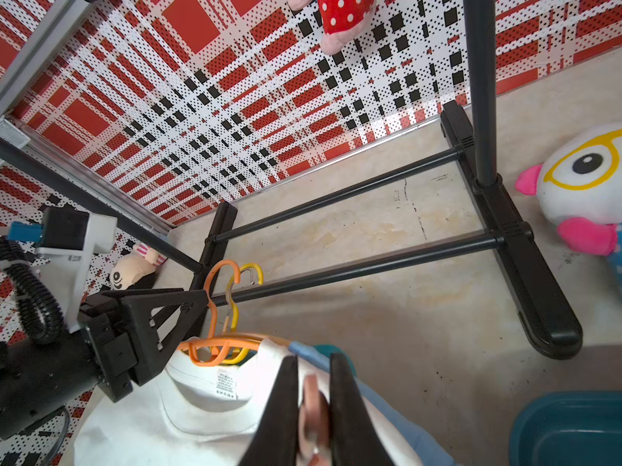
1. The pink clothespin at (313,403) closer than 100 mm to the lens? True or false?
True.
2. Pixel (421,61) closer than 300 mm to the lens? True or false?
False.
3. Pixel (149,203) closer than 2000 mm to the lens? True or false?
True.
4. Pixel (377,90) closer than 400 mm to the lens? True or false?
False.
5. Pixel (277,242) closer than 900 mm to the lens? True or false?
True.
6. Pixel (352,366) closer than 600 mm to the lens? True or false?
True.
